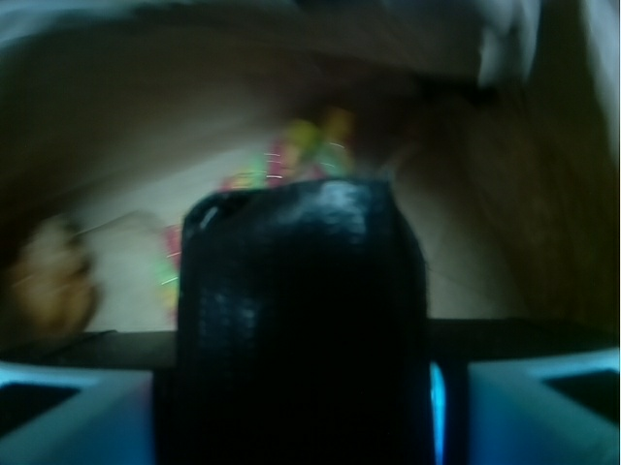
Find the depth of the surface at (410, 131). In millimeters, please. The depth is 180 mm.
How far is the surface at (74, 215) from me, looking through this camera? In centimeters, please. 16.5 cm from the camera.
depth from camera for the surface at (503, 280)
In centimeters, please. Roughly 17.4 cm.
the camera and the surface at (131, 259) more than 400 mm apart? no
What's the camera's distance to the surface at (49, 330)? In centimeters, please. 14.9 cm from the camera.
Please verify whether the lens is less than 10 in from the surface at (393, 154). yes
